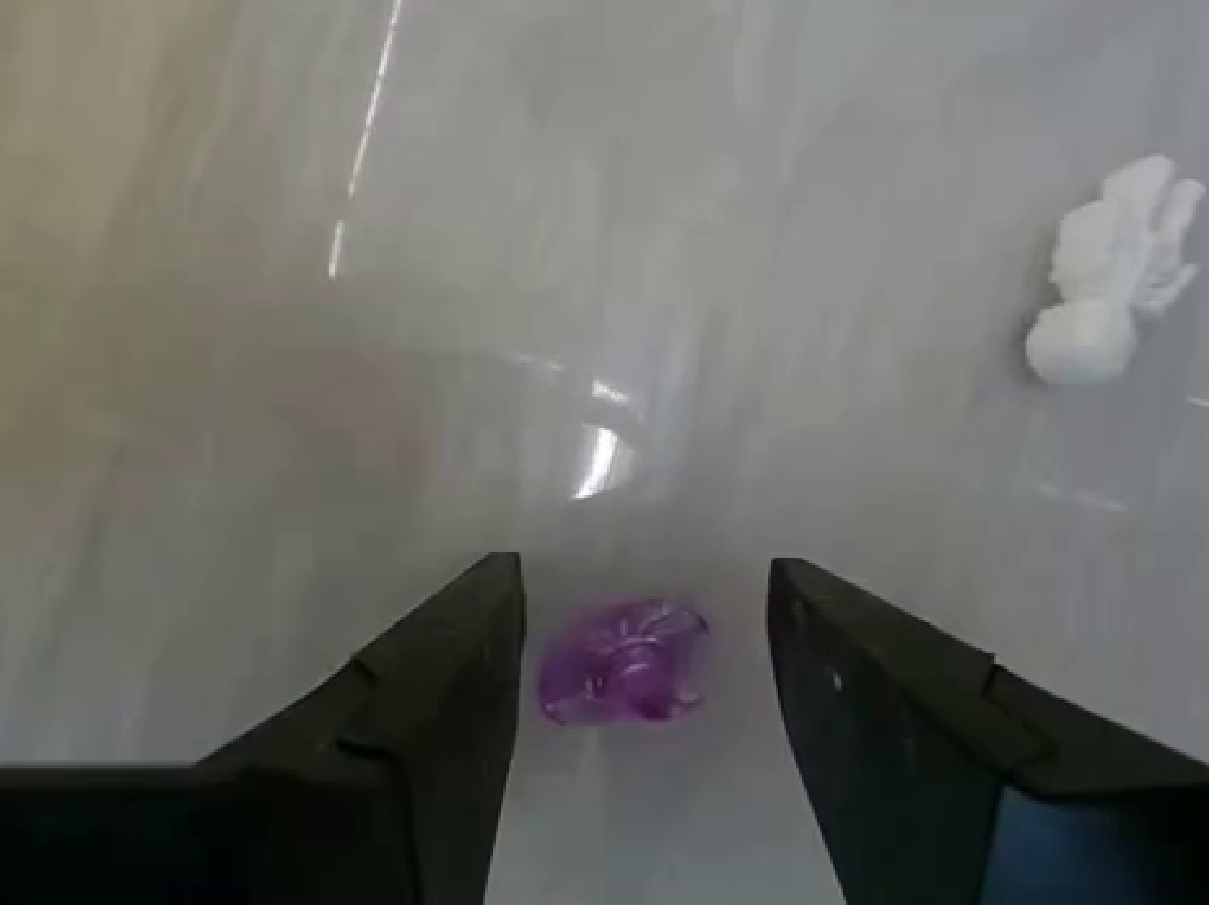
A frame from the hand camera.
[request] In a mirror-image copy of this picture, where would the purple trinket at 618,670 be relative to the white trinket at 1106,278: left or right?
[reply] right
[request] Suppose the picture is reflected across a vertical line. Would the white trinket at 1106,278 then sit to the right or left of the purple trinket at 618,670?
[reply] left
